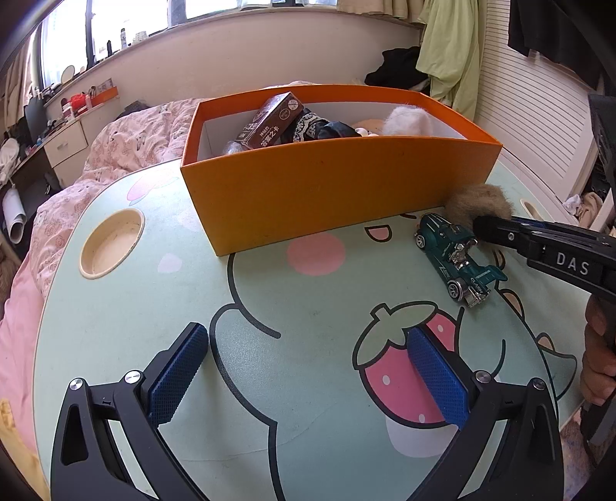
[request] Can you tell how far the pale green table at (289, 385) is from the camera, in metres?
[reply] 0.098 metres
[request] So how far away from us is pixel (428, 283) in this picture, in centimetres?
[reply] 13.2 centimetres
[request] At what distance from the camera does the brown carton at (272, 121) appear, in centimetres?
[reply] 15.8 centimetres
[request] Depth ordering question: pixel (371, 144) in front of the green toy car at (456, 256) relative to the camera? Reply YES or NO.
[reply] YES
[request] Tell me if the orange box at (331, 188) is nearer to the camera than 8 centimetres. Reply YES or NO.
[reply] NO
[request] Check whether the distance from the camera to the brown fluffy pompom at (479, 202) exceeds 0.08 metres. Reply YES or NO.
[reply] YES
